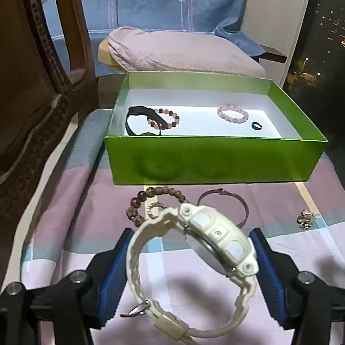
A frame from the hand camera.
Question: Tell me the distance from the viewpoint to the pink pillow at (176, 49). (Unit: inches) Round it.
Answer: 19

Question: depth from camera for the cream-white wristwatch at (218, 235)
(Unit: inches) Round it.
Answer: 4

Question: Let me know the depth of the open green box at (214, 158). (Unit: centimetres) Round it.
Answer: 26

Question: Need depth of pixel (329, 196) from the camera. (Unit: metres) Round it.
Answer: 0.28

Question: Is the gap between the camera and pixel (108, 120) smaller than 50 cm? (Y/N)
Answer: Y.

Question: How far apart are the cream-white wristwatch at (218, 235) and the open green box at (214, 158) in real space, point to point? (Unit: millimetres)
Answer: 174

